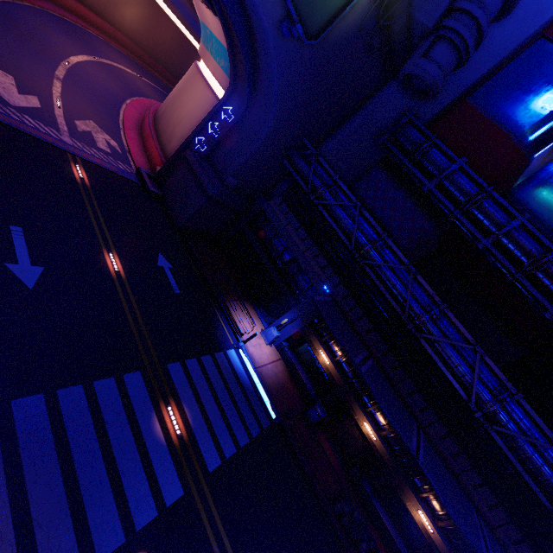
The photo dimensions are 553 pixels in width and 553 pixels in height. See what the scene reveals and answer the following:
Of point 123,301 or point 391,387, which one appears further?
point 391,387

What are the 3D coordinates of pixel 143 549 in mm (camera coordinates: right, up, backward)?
(-3697, -7573, -7656)

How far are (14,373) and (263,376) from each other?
11.7 meters

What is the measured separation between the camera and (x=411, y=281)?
15273mm

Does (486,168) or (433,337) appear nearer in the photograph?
(433,337)

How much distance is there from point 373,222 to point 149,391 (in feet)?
47.8

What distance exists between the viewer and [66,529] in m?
6.79

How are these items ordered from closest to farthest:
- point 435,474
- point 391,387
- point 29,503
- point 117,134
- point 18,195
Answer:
point 29,503, point 18,195, point 435,474, point 391,387, point 117,134

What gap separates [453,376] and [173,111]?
28.8 m

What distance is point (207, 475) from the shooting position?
10430 mm

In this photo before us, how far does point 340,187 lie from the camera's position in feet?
62.6

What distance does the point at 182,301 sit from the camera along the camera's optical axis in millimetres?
15562

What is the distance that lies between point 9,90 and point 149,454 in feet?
66.1

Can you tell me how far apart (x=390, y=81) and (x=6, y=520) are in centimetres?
2689

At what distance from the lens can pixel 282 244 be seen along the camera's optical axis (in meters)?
21.3

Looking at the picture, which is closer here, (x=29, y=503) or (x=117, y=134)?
(x=29, y=503)

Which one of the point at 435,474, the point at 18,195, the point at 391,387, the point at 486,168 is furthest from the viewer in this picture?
the point at 486,168

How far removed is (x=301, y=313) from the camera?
750 inches

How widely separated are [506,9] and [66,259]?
25533 millimetres

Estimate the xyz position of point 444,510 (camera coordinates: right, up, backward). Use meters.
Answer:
(9.15, -12.73, -15.05)

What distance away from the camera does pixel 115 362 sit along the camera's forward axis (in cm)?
1034

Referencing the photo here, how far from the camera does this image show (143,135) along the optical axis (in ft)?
82.0

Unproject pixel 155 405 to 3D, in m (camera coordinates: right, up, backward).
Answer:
(-4.59, -4.92, -10.54)
